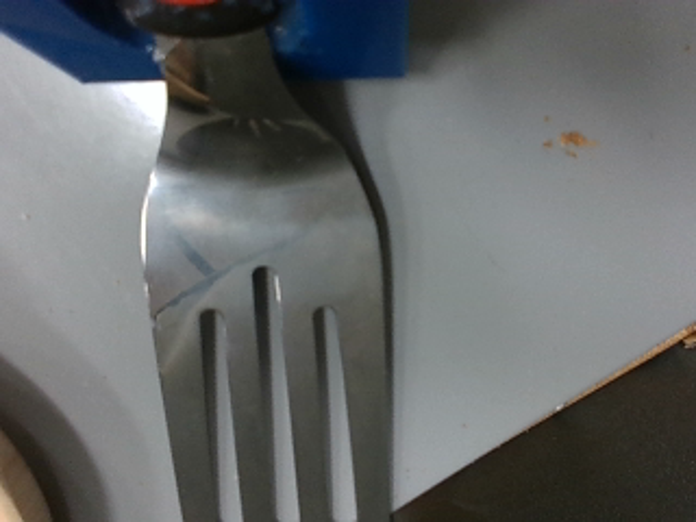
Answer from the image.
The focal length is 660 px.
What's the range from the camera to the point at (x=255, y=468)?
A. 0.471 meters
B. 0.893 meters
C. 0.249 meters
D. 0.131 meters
D.
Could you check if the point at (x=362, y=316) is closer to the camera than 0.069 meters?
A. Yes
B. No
B.
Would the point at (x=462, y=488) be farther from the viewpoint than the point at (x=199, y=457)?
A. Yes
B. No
A.
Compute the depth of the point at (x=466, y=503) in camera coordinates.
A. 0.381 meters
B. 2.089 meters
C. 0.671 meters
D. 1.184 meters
A.
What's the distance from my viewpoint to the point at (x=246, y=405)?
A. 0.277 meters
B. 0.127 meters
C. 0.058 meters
B.
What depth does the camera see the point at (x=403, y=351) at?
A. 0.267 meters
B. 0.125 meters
B.
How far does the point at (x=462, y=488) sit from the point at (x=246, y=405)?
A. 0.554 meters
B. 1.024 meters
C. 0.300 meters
C.
